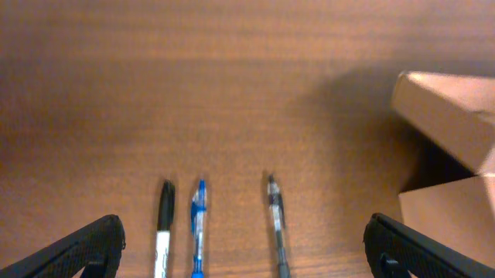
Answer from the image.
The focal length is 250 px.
Query: Would pushing the dark slim pen at (167, 199) away from the dark grey pen at (274, 191) send it rightward in this image? Return JSON.
Result: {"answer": "no"}
Query: If the arms must not cross, with one working from the image's left and the other from its right, which object goes to the left arm, the blue pen at (198, 207) or the dark grey pen at (274, 191)? Return JSON.
Result: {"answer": "the blue pen"}
